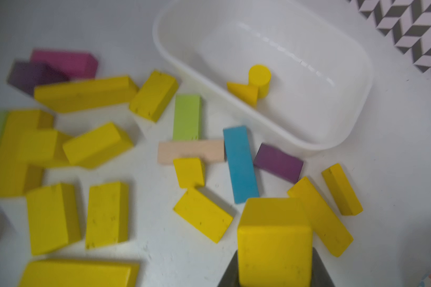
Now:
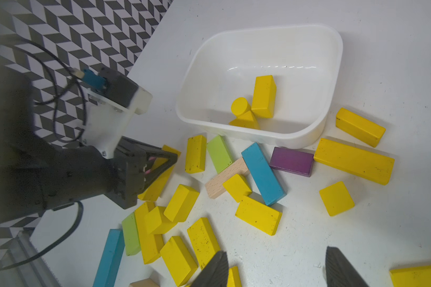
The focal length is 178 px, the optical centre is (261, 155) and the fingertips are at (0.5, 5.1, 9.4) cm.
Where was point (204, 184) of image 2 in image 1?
[147, 141]
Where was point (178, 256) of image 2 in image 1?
[57, 214]
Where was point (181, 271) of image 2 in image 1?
[50, 238]
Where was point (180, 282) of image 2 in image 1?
[40, 250]
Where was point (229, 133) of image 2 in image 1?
[213, 98]
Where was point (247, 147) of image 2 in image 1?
[233, 127]
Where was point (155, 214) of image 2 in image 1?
[47, 139]
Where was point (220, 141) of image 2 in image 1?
[197, 102]
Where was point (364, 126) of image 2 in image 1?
[346, 191]
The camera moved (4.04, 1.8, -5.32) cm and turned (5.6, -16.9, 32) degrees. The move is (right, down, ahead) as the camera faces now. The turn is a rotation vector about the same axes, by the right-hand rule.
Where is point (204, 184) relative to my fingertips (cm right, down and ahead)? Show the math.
In image 1: (147, 141)
Lens distortion: small, but non-square pixels can throw off triangulation
Depth by eye ≈ 28.5 cm
Right of the camera ≈ -9.3 cm
Down from the camera ≈ 4.5 cm
Offset = (right, down, depth) − fingertips = (-9.3, 4.5, 28.5) − (0.5, 5.1, 9.4) = (-9.8, -0.6, 19.1) cm
If I closed now, would that point be between the fingertips? no
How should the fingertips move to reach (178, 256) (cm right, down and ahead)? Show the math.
In image 1: (57, 214)
Lens distortion: small, but non-square pixels can throw off triangulation
Depth by eye ≈ 26.0 cm
Right of the camera ≈ -12.3 cm
Down from the camera ≈ 13.9 cm
Offset = (right, down, depth) − fingertips = (-12.3, 13.9, 26.0) − (0.5, 5.1, 9.4) = (-12.8, 8.8, 16.6) cm
If I closed now, would that point be between the fingertips? no
